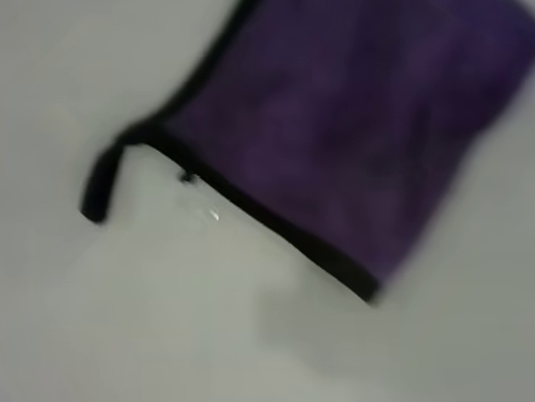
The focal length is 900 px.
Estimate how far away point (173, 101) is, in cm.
35.1
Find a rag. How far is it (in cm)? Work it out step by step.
Pixel: (357, 91)
Endpoints: (217, 40), (438, 206)
Span in the image = √((438 − 217)² + (206 − 40)²) = 276 px
Real span ≈ 10.7 cm
Depth = focal length × real span / span in the image = 900 × 10.7 / 276 = 34.9 cm
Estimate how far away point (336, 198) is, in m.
0.349
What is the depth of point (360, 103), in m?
0.347
